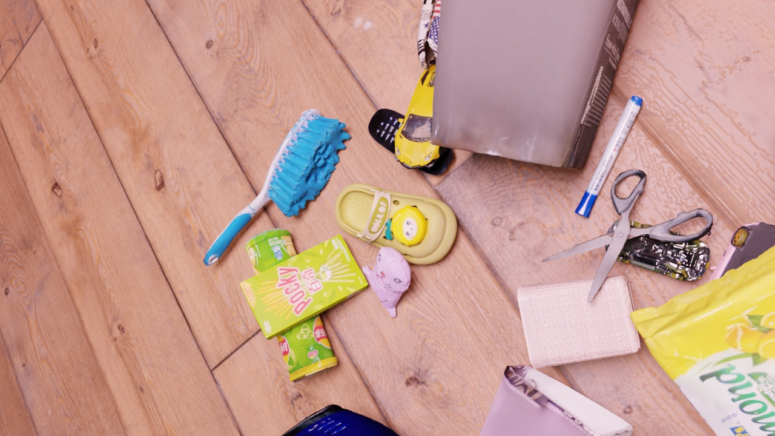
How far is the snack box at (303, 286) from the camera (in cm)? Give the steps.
Opposite edges: (252, 312), (356, 261)
Real span ≈ 16.0 cm
Span in pixels = √((356 - 252)² + (312 - 261)²) = 116 px
Focal length ≈ 560 px
Distance from the camera = focal length × real span / span in pixels = 560 × 16.0 / 116 = 77.2 cm
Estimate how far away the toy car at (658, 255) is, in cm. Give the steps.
Opposite edges: (619, 254), (709, 261)
Real span ≈ 9.8 cm
Span in pixels = √((709 - 619)² + (261 - 254)²) = 90 px
Distance from the camera = focal length × real span / span in pixels = 560 × 9.8 / 90 = 61.0 cm
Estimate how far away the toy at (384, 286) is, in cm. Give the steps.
Opposite edges: (362, 267), (396, 316)
Real span ≈ 7.9 cm
Span in pixels = √((396 - 362)² + (316 - 267)²) = 60 px
Distance from the camera = focal length × real span / span in pixels = 560 × 7.9 / 60 = 73.7 cm
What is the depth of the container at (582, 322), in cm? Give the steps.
Opposite edges: (522, 327), (633, 310)
Real span ≈ 12.3 cm
Span in pixels = √((633 - 522)² + (327 - 310)²) = 112 px
Distance from the camera = focal length × real span / span in pixels = 560 × 12.3 / 112 = 61.5 cm
